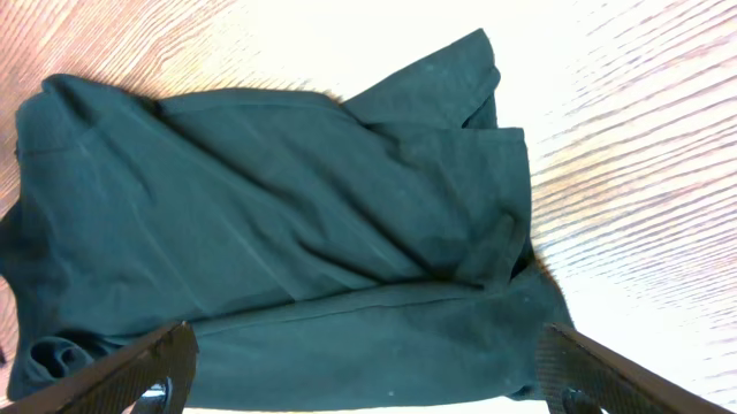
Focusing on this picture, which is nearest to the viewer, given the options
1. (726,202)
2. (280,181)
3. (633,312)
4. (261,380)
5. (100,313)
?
(726,202)

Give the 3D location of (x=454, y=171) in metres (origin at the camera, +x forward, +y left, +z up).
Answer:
(0.264, -0.063, 0.024)

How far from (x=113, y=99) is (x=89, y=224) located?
149mm

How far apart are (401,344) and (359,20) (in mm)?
245

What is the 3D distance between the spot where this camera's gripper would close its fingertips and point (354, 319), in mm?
215

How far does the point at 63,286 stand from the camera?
0.40 m

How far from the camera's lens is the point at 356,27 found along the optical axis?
27.0 cm

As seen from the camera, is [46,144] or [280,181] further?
[46,144]

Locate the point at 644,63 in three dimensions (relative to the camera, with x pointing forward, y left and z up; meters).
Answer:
(0.219, -0.165, 0.084)

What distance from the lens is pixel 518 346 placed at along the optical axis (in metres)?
0.26

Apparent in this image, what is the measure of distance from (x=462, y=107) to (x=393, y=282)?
13.9 cm

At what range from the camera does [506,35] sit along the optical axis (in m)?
0.24

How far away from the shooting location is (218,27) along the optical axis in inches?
12.06

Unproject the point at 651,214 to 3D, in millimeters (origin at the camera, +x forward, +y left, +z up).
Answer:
(232, -180, -6)

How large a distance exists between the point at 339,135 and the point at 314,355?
19.9cm

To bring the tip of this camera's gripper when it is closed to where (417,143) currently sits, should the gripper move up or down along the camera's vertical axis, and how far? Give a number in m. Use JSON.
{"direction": "up", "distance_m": 0.080}

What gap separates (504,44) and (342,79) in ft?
0.38

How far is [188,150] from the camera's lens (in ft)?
1.07

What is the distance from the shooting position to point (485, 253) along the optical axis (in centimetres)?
26.2

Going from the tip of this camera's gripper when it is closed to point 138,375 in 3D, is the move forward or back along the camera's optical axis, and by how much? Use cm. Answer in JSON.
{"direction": "back", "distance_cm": 2.3}

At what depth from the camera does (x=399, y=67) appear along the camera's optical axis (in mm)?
265

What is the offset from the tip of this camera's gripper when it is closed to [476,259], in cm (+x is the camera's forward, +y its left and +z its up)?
(17.1, -7.9, -0.4)

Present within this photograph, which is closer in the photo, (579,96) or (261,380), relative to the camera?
(579,96)

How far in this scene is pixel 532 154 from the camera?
248 mm

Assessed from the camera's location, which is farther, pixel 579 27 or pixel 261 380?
pixel 261 380

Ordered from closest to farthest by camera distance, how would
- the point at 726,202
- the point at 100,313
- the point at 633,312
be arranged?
the point at 726,202
the point at 633,312
the point at 100,313

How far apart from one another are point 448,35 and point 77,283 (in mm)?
441
